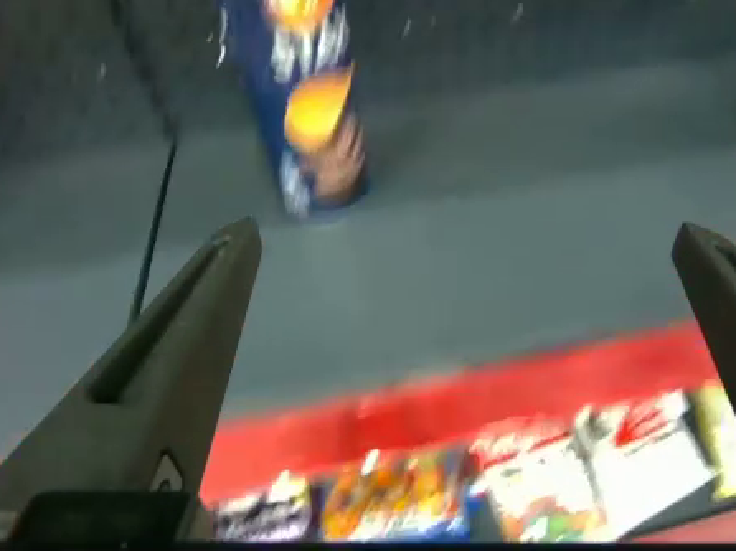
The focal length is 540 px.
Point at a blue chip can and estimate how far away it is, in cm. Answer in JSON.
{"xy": [286, 28], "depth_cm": 28.6}
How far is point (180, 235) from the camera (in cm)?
37.4
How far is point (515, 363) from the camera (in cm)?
28.6
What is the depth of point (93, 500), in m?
0.063
